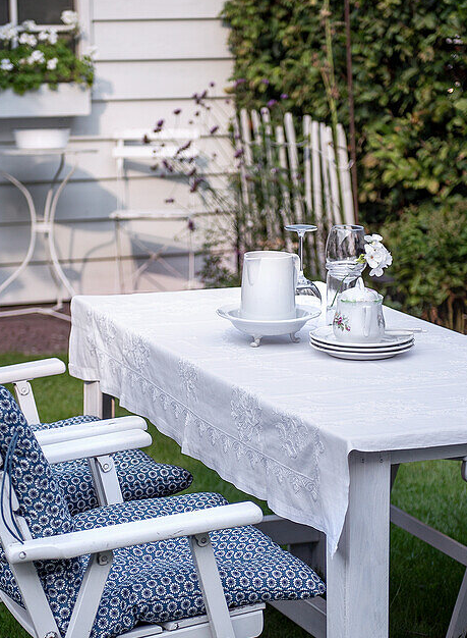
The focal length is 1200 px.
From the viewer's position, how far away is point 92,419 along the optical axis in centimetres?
360

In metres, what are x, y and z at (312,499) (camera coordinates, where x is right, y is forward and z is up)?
(0.16, 2.34, -0.35)

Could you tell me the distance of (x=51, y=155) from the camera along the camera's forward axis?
26.2 feet

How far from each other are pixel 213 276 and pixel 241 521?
524cm

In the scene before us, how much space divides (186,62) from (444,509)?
4.74 meters

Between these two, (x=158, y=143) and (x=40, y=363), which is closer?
(x=40, y=363)

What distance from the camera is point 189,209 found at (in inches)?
323

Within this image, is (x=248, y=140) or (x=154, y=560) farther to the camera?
(x=248, y=140)

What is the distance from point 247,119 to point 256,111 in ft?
0.40

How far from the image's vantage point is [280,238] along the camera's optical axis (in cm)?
701

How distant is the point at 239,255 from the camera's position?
7.29m

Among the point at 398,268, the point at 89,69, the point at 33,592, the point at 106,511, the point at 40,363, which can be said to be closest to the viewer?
the point at 33,592

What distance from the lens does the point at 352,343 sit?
9.56 feet

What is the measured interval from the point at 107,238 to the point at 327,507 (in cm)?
621

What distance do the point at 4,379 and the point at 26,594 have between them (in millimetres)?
1175

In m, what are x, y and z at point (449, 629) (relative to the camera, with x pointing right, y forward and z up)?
(0.62, 3.42, -0.89)

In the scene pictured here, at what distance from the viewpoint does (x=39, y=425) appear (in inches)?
124

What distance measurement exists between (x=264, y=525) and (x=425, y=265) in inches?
108

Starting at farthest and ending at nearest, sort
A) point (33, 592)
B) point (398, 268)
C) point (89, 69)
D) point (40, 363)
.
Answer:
1. point (89, 69)
2. point (398, 268)
3. point (40, 363)
4. point (33, 592)

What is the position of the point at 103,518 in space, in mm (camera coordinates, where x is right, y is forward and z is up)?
(-307, 2821, -469)

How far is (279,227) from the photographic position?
701 cm

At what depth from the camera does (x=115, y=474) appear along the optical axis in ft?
9.97

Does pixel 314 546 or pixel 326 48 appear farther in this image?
pixel 326 48
